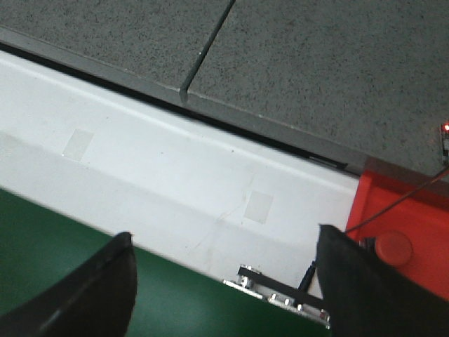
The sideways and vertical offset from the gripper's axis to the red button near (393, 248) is 6.9 in to the right and 5.6 in down.
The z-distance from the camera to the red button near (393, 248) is 14.4 in.
